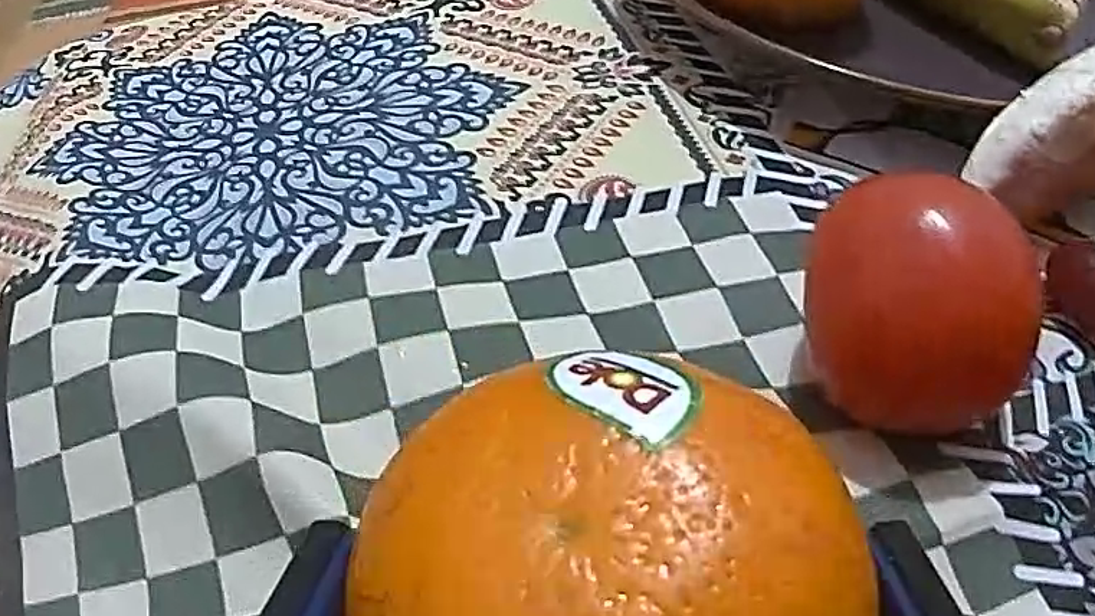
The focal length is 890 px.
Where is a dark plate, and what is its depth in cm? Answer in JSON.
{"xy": [897, 48], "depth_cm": 26.3}
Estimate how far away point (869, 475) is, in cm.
16.1
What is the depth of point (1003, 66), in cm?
25.6
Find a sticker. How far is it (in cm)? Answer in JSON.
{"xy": [649, 399], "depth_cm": 10.3}
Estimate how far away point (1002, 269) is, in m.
0.145
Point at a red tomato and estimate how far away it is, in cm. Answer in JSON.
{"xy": [920, 275], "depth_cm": 14.5}
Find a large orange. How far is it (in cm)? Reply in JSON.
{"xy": [609, 613], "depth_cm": 8.4}
